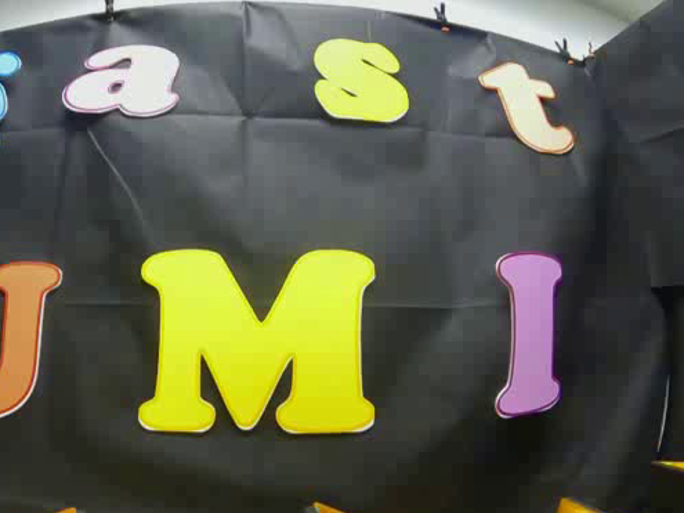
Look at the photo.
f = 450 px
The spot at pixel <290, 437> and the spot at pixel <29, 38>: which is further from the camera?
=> spot at pixel <29, 38>
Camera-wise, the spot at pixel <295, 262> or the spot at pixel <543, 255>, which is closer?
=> spot at pixel <295, 262>
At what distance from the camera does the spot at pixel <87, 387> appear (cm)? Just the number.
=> 51
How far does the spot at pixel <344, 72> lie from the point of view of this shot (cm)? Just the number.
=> 82
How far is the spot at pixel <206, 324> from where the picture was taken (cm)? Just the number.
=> 58
